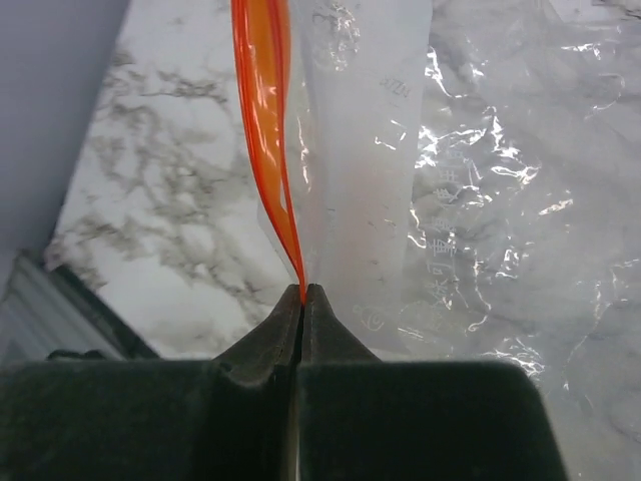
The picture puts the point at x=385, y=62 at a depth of 259 millimetres.
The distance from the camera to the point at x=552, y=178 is 207 millimetres.
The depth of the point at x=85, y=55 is 436 millimetres.
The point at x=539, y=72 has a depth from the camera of 213 millimetres.
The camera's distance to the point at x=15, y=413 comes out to 32 millimetres.
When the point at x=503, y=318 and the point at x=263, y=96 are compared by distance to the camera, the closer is the point at x=263, y=96.
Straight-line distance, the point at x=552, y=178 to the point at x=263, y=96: 170 millimetres.
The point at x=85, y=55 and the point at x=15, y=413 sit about 522 millimetres from each other.
